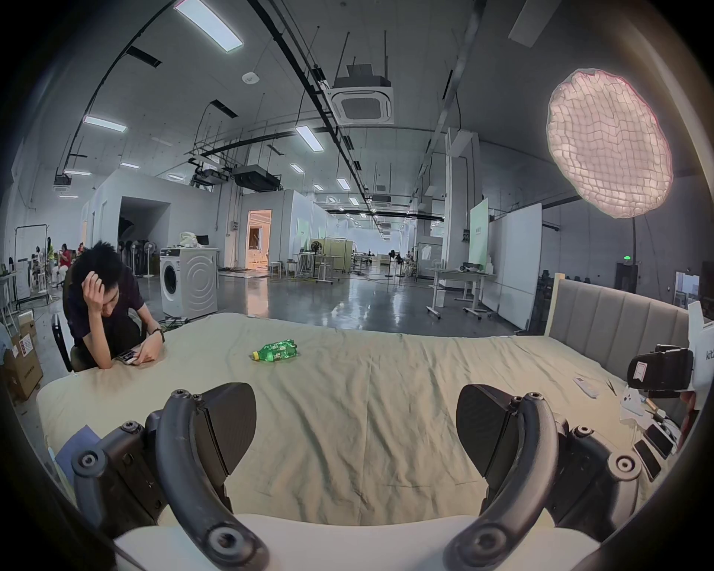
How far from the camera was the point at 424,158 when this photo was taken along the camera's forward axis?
19.627 ft

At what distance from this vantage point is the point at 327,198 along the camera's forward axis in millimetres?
7693

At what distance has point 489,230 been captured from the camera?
3687 millimetres

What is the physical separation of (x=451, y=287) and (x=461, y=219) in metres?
1.964

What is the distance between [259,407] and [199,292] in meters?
2.322

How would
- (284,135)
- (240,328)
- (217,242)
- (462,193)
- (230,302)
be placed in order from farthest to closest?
1. (217,242)
2. (462,193)
3. (284,135)
4. (230,302)
5. (240,328)

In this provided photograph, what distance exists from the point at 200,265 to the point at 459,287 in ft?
18.766

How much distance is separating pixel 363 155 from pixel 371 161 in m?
0.377

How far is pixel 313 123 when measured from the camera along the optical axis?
411.8 centimetres

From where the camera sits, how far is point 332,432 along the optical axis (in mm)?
376

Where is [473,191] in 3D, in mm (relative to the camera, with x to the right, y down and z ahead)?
(3412, -2771, 5196)

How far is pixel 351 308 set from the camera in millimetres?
3419

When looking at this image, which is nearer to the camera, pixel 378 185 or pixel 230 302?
pixel 230 302

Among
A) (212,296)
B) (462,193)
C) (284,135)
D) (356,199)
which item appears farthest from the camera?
(356,199)

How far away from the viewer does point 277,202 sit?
6673 mm

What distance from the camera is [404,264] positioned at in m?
7.102

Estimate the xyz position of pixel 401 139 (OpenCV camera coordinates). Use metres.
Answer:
(1.422, -4.729, 5.657)

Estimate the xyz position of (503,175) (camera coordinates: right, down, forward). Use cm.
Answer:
(519.9, -395.6, 569.0)

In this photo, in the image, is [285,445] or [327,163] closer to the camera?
[285,445]

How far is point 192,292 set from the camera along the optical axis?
1.951m

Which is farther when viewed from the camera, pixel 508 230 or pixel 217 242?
pixel 217 242

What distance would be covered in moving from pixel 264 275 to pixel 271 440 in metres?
6.257

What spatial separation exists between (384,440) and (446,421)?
6.53 inches
